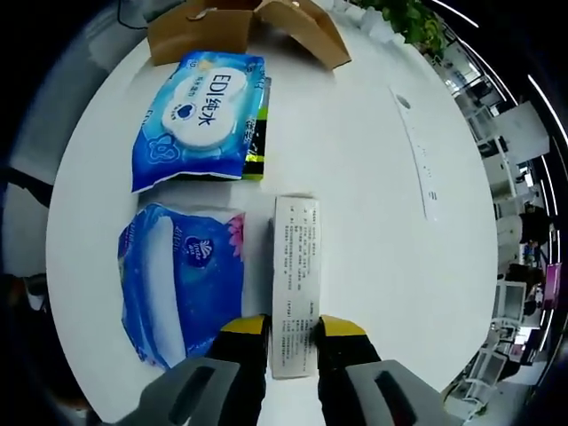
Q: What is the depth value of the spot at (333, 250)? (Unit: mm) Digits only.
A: 181
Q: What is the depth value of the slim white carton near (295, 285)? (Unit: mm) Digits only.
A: 104
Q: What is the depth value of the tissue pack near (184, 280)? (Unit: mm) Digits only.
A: 87
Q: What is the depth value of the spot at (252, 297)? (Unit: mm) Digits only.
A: 153
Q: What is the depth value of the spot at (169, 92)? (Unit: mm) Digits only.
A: 121
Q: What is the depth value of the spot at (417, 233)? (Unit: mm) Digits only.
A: 221
